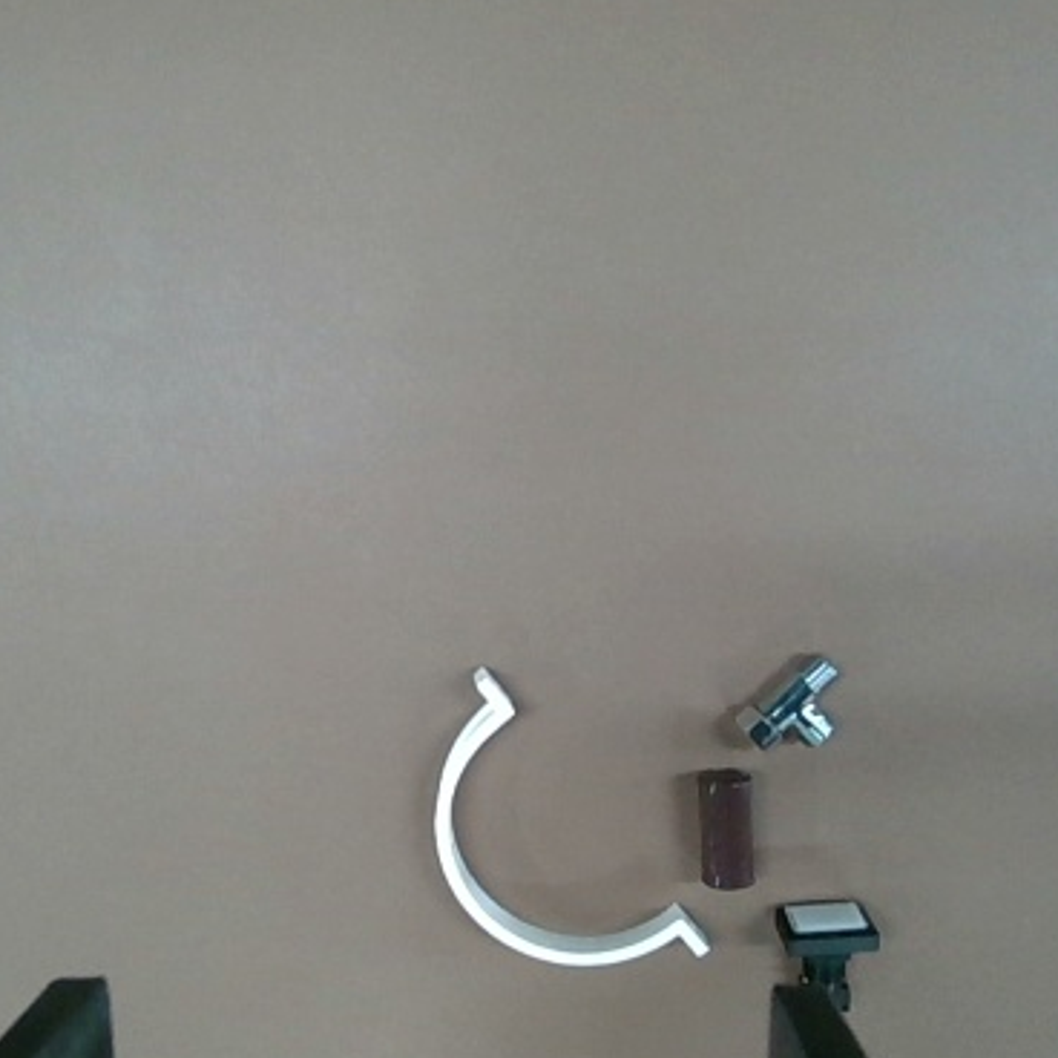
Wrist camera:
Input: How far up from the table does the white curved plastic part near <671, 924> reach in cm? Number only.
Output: 2.3
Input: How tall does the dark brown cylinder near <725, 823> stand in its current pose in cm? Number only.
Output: 2.5
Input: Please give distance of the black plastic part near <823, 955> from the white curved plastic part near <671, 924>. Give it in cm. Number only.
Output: 8.5
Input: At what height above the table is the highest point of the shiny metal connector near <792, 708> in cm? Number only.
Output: 1.8
